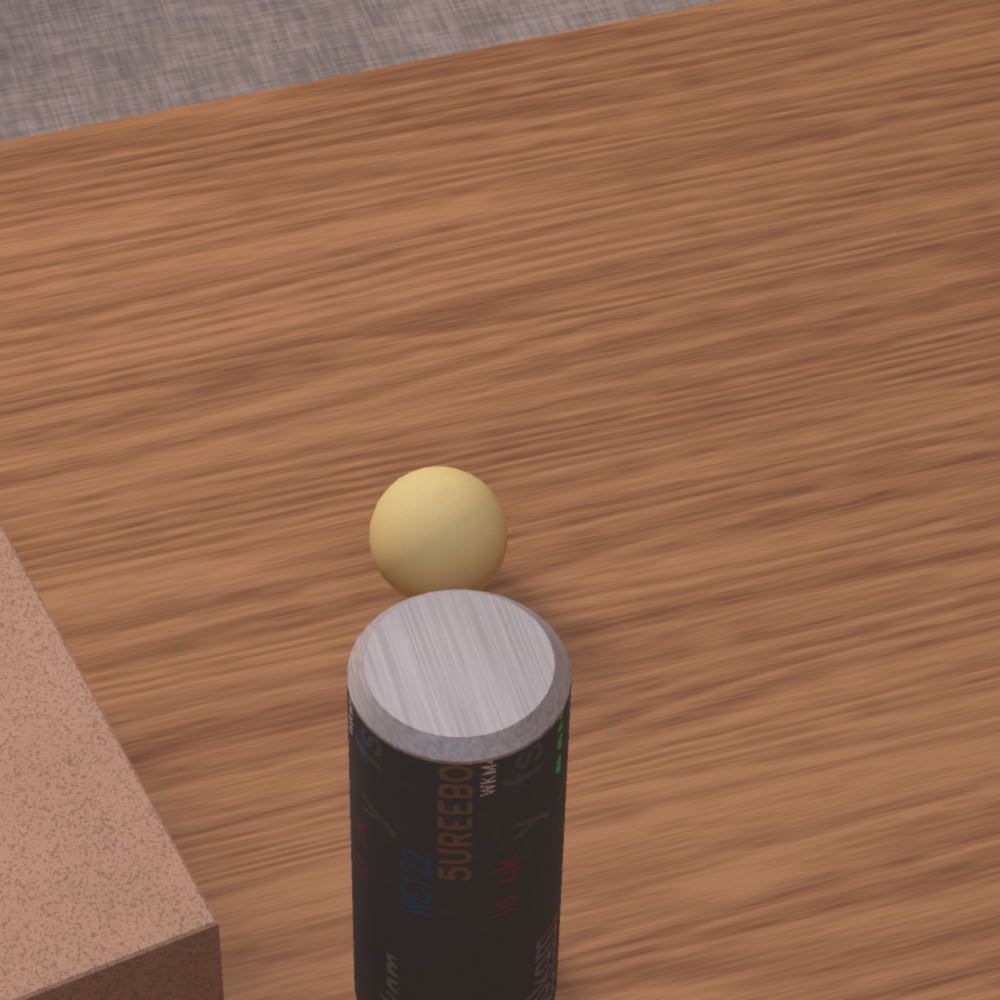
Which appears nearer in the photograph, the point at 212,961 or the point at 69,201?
the point at 212,961

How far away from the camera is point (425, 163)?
1.146 meters

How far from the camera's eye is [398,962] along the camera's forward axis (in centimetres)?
87.7

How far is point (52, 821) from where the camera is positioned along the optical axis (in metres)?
0.875

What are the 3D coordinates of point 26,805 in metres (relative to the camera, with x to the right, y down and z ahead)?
(-0.118, 0.076, 0.878)

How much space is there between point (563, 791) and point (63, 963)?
12.7cm

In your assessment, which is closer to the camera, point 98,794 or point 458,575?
point 98,794

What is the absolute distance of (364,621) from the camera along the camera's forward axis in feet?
3.319

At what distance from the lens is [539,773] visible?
828 millimetres

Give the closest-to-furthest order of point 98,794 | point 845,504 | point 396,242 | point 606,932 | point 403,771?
point 403,771 < point 98,794 < point 606,932 < point 845,504 < point 396,242

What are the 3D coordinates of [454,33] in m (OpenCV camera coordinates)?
(-0.032, -0.326, 2.458)

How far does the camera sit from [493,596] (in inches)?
33.10

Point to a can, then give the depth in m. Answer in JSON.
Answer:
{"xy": [457, 799], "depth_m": 0.822}

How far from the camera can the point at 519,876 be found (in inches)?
33.53

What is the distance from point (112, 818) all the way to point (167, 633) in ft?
0.452

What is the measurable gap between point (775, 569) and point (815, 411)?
67 millimetres

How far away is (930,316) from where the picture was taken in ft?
3.612

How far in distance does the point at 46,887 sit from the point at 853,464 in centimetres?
31.1
